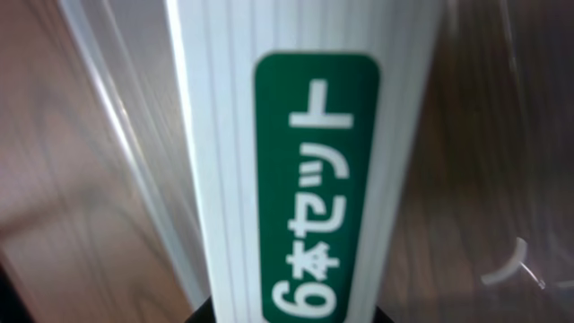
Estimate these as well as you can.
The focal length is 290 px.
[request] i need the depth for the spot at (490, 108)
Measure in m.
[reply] 0.170 m
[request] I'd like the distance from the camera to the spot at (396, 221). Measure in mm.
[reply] 201 mm
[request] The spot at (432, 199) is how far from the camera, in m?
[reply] 0.191 m
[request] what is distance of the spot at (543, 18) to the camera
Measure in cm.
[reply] 15.4 cm
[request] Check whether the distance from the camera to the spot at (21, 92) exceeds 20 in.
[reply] nope
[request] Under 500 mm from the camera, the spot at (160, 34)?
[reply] yep
